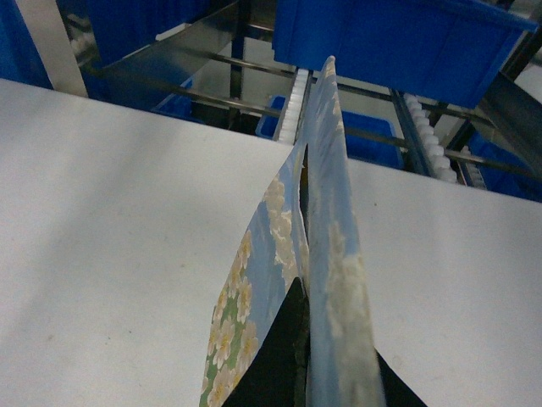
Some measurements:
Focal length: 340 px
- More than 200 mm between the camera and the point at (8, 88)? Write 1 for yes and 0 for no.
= 1
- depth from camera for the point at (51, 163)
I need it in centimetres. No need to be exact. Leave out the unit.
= 29
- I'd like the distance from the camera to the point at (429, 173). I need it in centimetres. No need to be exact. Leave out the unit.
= 49
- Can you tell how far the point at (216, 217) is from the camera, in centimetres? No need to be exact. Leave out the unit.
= 28
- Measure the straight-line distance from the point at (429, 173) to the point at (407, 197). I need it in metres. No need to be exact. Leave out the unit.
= 0.19
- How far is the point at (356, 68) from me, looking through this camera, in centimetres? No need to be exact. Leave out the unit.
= 70
